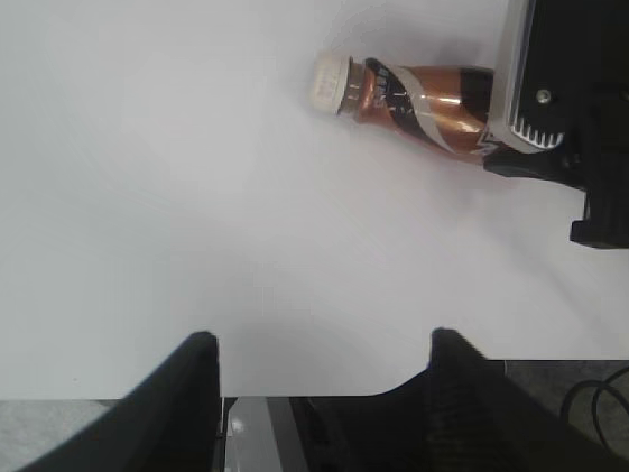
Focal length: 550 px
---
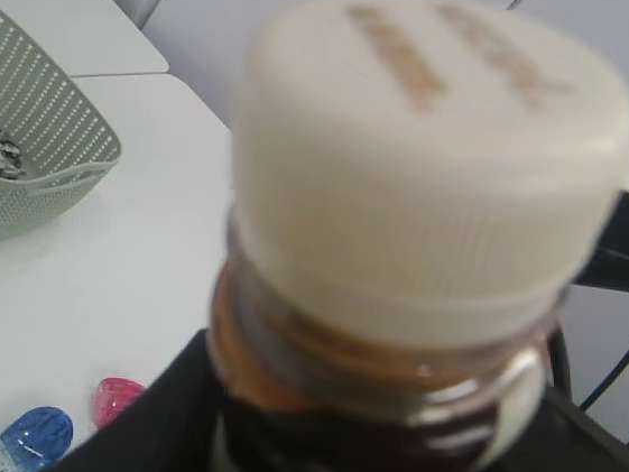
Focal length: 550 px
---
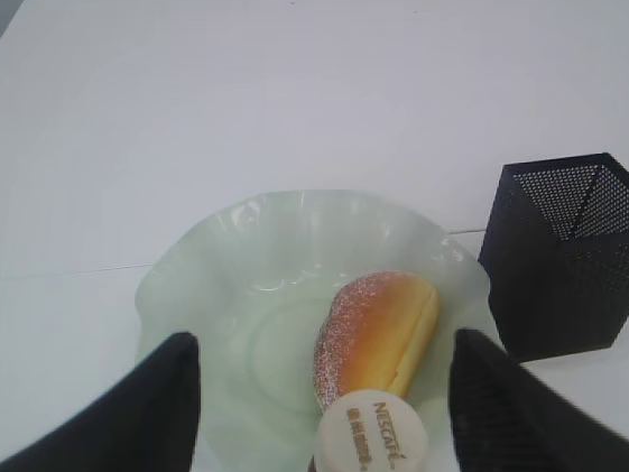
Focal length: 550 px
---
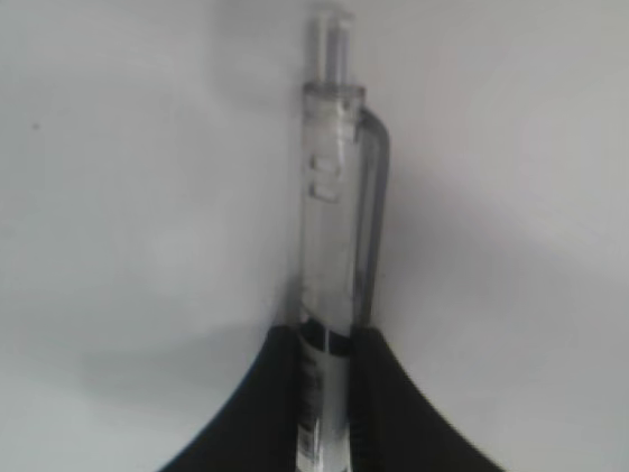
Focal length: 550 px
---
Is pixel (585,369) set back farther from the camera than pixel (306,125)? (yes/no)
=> Yes
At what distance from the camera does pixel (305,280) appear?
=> 4.1 inches
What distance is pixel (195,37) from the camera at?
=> 3.5 inches
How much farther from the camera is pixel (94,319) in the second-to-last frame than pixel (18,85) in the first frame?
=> 3.4 inches
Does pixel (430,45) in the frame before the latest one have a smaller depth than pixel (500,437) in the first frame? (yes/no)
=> No
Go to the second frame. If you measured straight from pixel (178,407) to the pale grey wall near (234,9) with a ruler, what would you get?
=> 31.3 inches
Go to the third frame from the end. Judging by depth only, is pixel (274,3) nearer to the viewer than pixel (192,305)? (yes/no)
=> No
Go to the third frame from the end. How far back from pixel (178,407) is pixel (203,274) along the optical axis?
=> 19.6 inches
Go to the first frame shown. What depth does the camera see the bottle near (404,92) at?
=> 11.9 inches
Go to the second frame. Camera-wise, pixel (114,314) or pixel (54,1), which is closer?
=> Pixel (114,314)
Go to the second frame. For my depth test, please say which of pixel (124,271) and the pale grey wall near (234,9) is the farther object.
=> The pale grey wall near (234,9)
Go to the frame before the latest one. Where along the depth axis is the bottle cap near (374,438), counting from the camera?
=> 6.1 inches
